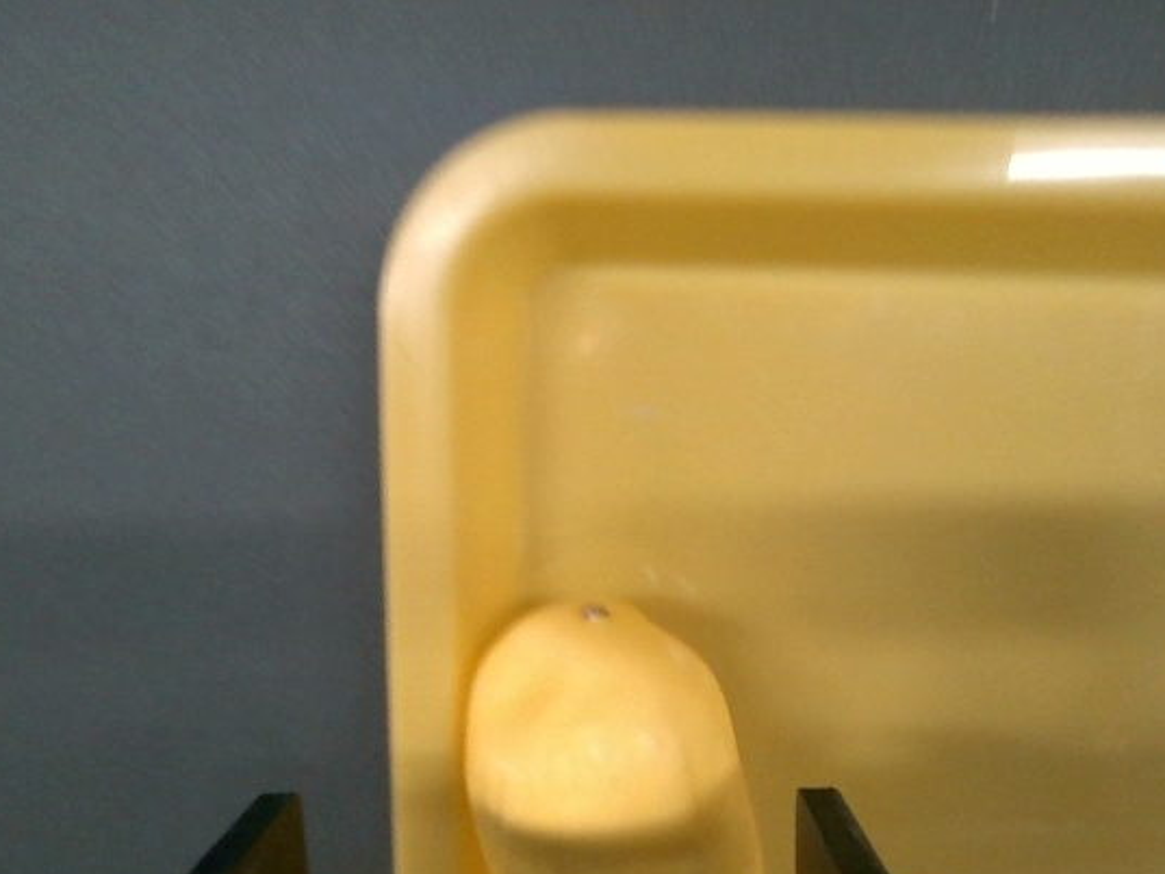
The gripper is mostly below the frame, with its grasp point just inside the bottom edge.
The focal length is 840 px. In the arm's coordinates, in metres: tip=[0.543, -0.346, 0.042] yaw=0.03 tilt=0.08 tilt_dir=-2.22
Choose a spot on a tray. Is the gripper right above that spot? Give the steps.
Tray: at (905, 404)
Where the gripper would land: (552, 845)
Offset right in the image ~ 0.079 m
Offset up in the image ~ 0.084 m
Image right, in the arm's axes = (cos(yaw), sin(yaw)) = (cos(0.03), sin(0.03)) = (1.000, 0.030)
Image up, in the arm's axes = (-sin(yaw), cos(yaw)) = (-0.030, 1.000)
Move = offset right * image right + offset up * image up = 0.079 * (1.000, 0.030) + 0.084 * (-0.030, 1.000) = (0.076, 0.086) m
Target = tip + move = (0.543, -0.346) + (0.076, 0.086) = (0.619, -0.260) m
Length of the move = sqrt(0.076**2 + 0.086**2) = 0.115 m
Lined up (within 0.02 m)? 0.115 >= 0.02, so no
